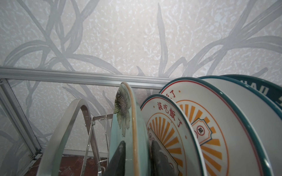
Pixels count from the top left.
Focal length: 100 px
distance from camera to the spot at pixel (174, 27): 29 centimetres
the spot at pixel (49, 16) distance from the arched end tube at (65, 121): 34 centimetres
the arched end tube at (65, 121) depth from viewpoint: 12 centimetres
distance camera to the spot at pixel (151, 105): 19 centimetres
